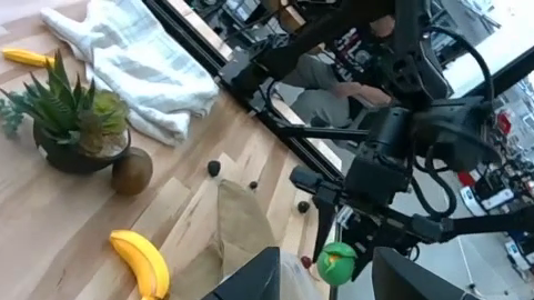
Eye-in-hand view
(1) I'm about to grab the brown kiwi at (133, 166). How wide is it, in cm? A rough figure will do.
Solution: 6
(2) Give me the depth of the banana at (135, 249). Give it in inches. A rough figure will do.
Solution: 16
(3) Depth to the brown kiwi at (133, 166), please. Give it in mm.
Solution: 454
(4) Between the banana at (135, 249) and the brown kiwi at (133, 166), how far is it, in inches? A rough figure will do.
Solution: 4
